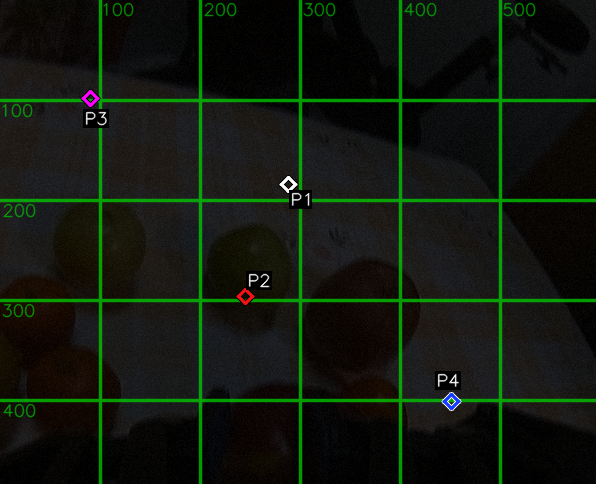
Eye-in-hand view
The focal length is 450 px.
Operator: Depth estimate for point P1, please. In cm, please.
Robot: Around 36cm.
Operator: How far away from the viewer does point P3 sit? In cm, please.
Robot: Around 33cm.
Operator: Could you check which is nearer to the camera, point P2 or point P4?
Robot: Point P2.
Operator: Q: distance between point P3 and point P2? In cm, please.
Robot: Around 23cm.
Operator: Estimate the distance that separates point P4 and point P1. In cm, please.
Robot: Around 21cm.
